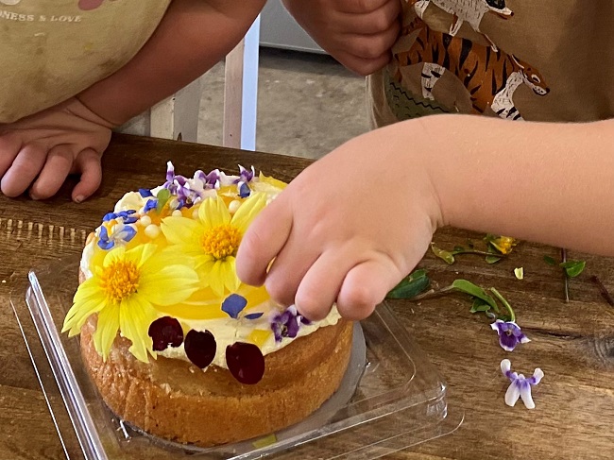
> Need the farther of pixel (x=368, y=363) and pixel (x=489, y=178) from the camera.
pixel (x=368, y=363)
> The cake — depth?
about 74.4 cm
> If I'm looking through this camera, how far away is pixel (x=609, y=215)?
about 72.8 cm
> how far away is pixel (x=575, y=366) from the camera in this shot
about 82.6 cm
